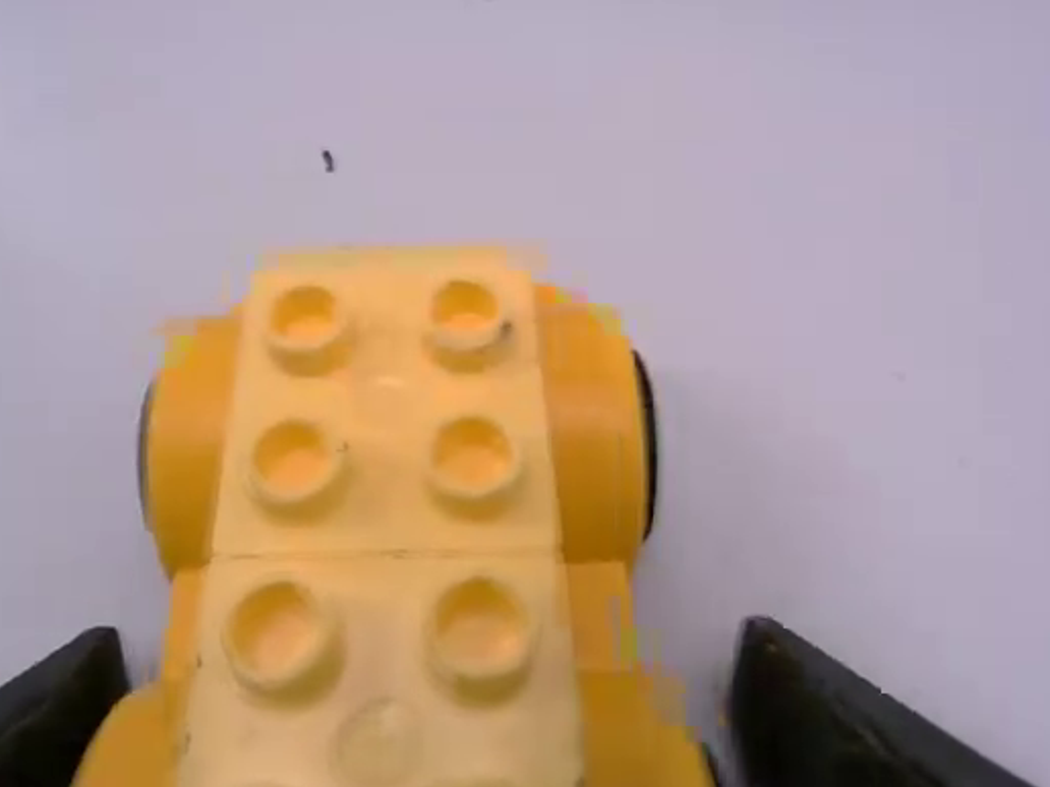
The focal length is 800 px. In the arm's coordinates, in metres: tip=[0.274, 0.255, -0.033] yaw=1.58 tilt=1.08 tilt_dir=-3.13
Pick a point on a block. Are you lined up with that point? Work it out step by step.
Block: at (381, 708)
Spot straight below the gripper: (433, 669)
Gap right in the picture ≈ -0.003 m
Gap up in the picture ≈ -0.012 m
Picture right, in the arm's axes = (cos(yaw), sin(yaw)) = (cos(1.58), sin(1.58)) = (-0.009, 1.000)
Picture up, in the arm's axes = (-sin(yaw), cos(yaw)) = (-1.000, -0.009)
Move = gap right · picture right + gap up · picture up = -0.003 · (-0.009, 1.000) + (-0.012) · (-1.000, -0.009) = (0.012, -0.003) m
Target = tip + move = (0.274, 0.255) + (0.012, -0.003) = (0.286, 0.252) m
Length of the move = √(0.012² + (-0.003)²) = 0.012 m
Lined up (within 0.02 m)? 0.012 < 0.02, so yes
